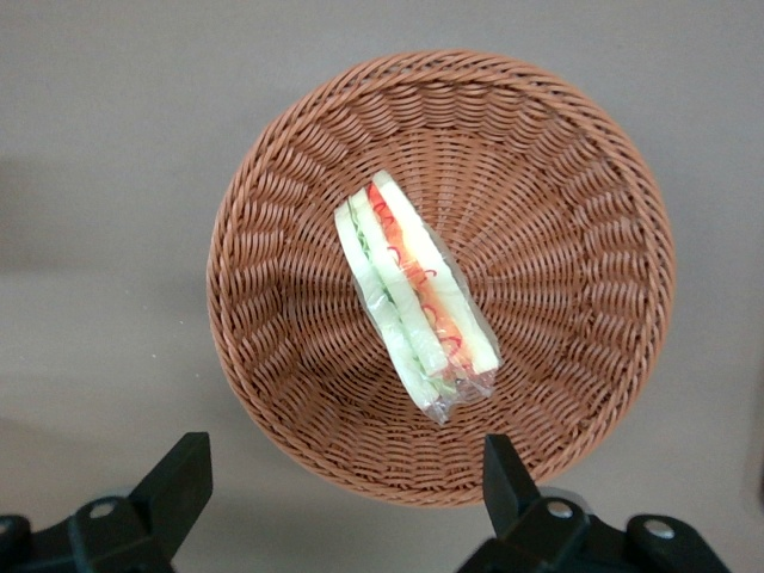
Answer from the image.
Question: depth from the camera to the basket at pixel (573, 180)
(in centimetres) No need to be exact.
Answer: 30

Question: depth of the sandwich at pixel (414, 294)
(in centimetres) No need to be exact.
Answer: 24

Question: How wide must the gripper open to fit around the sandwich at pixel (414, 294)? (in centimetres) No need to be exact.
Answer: 5

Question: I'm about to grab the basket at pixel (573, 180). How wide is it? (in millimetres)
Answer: 290

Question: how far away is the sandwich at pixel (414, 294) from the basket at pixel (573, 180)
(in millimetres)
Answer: 144

